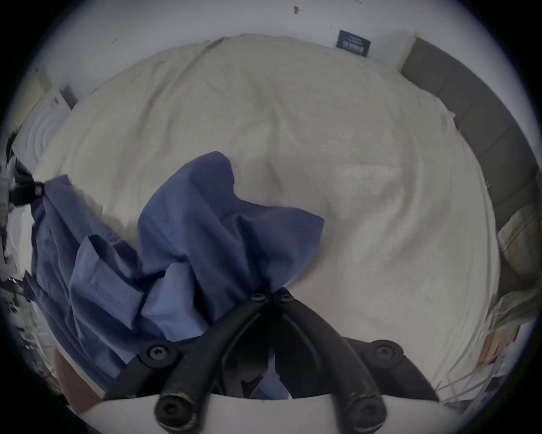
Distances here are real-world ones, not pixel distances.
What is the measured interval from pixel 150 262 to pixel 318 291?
5.24 inches

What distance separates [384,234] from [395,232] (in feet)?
0.051

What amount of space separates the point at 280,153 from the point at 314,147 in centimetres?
3.6

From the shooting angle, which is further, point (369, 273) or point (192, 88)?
point (192, 88)

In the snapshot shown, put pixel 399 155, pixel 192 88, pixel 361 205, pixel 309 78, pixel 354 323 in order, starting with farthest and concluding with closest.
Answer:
pixel 309 78 → pixel 192 88 → pixel 399 155 → pixel 361 205 → pixel 354 323

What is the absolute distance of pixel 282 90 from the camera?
0.177m

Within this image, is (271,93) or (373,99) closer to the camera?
(271,93)

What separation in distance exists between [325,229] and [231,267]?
2.99 inches

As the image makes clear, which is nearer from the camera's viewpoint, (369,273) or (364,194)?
(369,273)

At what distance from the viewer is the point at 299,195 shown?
0.418ft

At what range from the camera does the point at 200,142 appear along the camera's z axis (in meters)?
0.140

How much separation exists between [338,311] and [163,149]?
0.223m

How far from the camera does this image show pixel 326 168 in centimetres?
13.7

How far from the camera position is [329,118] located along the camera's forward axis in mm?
161

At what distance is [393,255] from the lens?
0.382ft

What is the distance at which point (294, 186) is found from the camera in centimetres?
12.9

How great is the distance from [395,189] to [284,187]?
122 mm

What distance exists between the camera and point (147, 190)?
0.401ft

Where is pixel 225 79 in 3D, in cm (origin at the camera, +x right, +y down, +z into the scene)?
(-7.2, -21.8, 18.6)

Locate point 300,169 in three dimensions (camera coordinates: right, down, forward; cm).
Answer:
(2.6, -4.1, 13.5)

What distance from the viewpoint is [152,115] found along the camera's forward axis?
15.6cm

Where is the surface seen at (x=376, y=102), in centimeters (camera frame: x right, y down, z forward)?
(18.6, -20.1, 19.5)

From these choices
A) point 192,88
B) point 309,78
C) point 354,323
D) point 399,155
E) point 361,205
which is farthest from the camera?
point 309,78
